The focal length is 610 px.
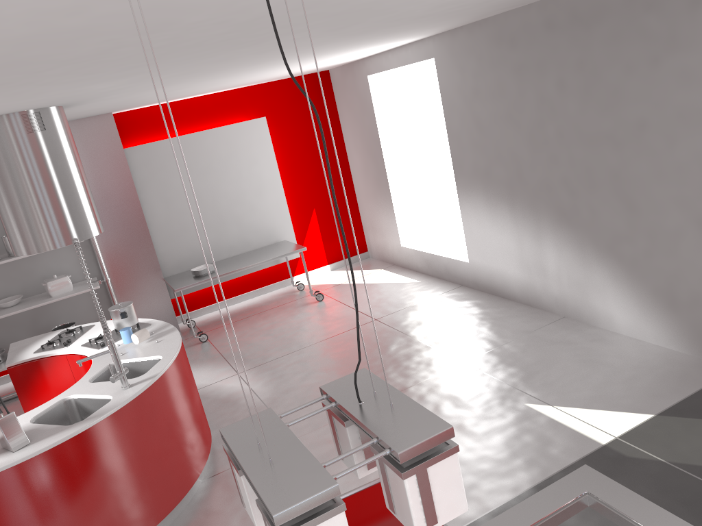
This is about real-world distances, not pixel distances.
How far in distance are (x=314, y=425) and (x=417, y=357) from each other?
1.17 m

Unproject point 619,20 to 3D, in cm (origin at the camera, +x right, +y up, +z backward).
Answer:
(176, 159, -398)

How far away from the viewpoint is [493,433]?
12.8 feet

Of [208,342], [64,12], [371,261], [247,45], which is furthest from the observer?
[371,261]

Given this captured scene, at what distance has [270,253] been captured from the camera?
7128 mm

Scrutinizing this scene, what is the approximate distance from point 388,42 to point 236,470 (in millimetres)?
4987

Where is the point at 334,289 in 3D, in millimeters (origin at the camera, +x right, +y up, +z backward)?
(-200, -327, -7537)

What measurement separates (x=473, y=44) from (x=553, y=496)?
173 inches

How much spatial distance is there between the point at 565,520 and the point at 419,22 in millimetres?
3354

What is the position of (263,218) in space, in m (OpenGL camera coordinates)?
(-1.08, 0.56, -7.54)

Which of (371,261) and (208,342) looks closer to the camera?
(208,342)

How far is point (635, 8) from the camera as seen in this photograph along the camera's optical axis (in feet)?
12.6

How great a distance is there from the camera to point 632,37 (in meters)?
3.93

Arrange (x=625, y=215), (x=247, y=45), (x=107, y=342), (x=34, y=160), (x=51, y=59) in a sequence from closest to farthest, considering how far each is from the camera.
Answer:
1. (x=51, y=59)
2. (x=247, y=45)
3. (x=107, y=342)
4. (x=34, y=160)
5. (x=625, y=215)

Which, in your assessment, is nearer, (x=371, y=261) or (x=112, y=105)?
(x=112, y=105)

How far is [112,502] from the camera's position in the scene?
11.0 feet

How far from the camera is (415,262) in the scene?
293 inches

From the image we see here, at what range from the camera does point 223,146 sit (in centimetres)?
719

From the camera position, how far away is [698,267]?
402 centimetres

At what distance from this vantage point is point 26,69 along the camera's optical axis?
237 centimetres

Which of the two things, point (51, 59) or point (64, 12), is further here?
point (51, 59)

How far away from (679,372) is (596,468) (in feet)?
3.92

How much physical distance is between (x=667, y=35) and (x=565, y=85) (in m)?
0.89
